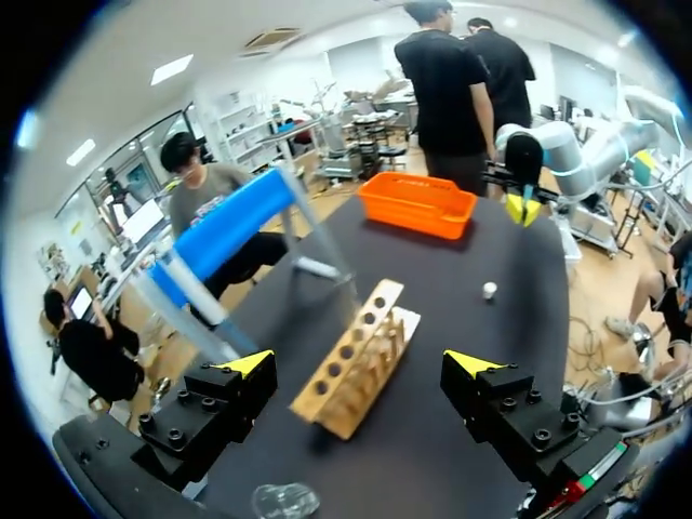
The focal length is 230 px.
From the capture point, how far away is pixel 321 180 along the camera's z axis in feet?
9.624

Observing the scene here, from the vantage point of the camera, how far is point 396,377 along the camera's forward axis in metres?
0.333

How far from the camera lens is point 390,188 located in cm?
67.6

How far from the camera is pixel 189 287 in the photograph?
8.83 inches

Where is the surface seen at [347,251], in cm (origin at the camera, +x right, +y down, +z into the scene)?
(-2.4, -4.8, 56.3)

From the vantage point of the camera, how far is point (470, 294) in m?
0.410

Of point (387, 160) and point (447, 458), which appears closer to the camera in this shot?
point (447, 458)

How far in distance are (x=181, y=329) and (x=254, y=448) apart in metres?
0.232

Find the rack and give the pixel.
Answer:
(353,353)

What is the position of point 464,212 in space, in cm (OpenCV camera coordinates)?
(29.5, -16.1, 57.1)

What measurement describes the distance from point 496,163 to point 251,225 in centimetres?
43.2

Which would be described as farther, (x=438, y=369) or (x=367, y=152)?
(x=367, y=152)

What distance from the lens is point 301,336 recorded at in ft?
1.377

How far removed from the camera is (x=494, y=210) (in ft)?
1.904

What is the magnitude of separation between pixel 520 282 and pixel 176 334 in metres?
2.269

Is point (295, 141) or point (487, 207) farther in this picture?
point (295, 141)

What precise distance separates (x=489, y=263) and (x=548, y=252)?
195mm

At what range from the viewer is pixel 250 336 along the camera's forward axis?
43.7 centimetres
